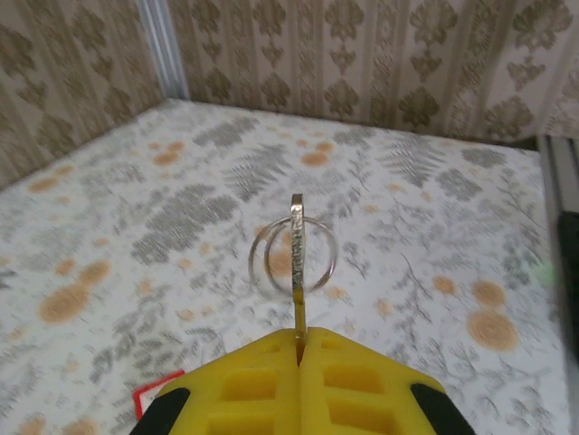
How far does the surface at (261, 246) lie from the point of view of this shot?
0.397 m
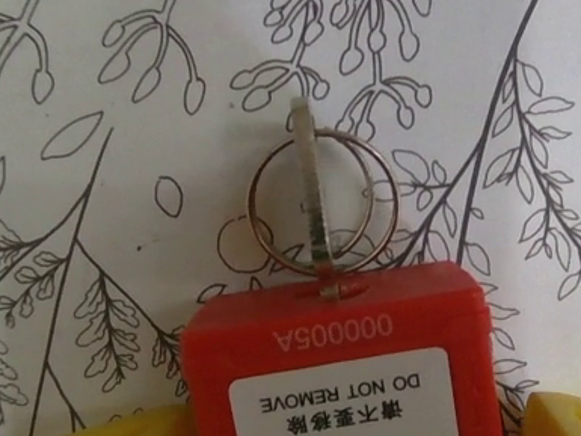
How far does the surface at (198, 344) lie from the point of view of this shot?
0.073 m
